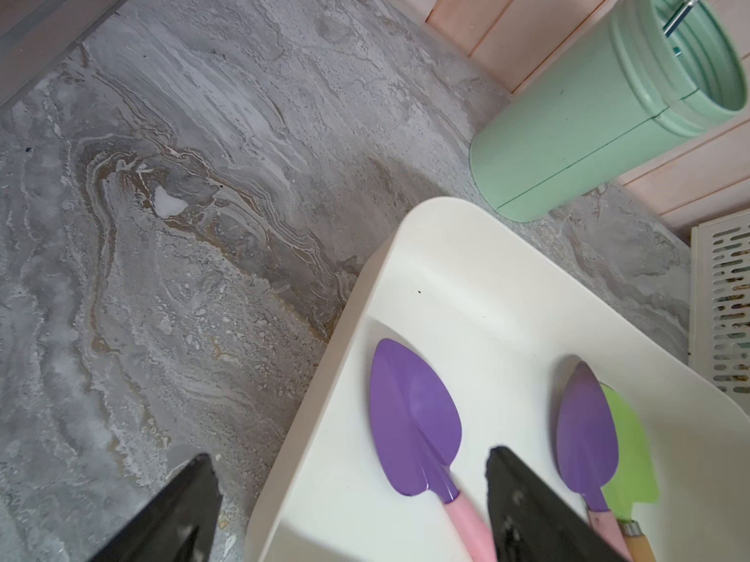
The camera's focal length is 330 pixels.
If this photo were turned upside down, which would then appear higher in it: the shovel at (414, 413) or the pink handle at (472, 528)?
=> the pink handle
If this image loads line by line from the bottom up, which of the pink handle or the shovel appears on screen first?
=> the pink handle
